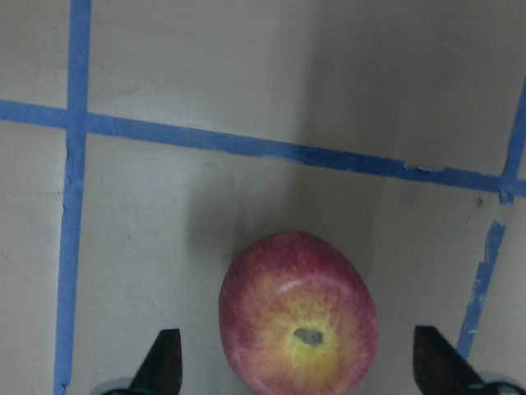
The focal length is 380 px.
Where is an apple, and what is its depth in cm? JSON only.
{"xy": [298, 322], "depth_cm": 15.8}
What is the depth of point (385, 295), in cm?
22.7
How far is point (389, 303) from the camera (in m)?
0.23
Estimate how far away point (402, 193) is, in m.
0.21
